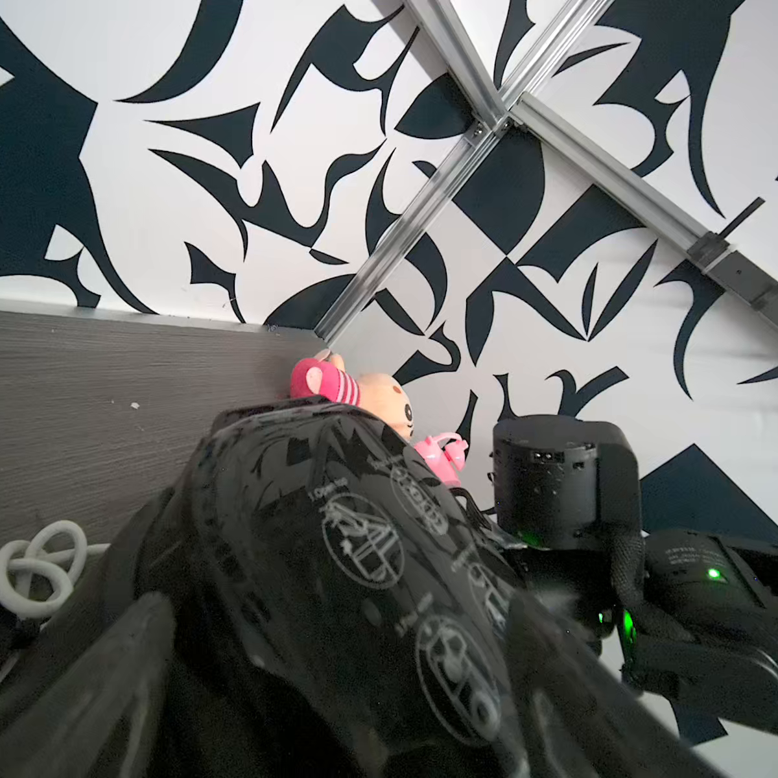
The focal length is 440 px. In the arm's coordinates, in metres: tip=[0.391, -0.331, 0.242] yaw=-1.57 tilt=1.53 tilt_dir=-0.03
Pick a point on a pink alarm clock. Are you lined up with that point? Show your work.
Pink alarm clock: at (443, 449)
Where the gripper would land if lowered straight down: below the image
Error right in the image: about 0.250 m
Error up in the image: about 0.347 m
Image right, in the arm's axes = (cos(yaw), sin(yaw)) = (cos(-1.57), sin(-1.57)) = (0.001, -1.000)
Image up, in the arm's axes = (-sin(yaw), cos(yaw)) = (1.000, 0.001)
Move = error right * image right + error up * image up = 0.250 * (0.001, -1.000) + 0.347 * (1.000, 0.001) = (0.347, -0.250) m
New position = tip + move = (0.391, -0.331) + (0.347, -0.250) = (0.738, -0.581) m
Length of the move = sqrt(0.347^2 + (-0.250)^2) = 0.428 m
Lined up (within 0.02 m)? 0.428 >= 0.02, so no
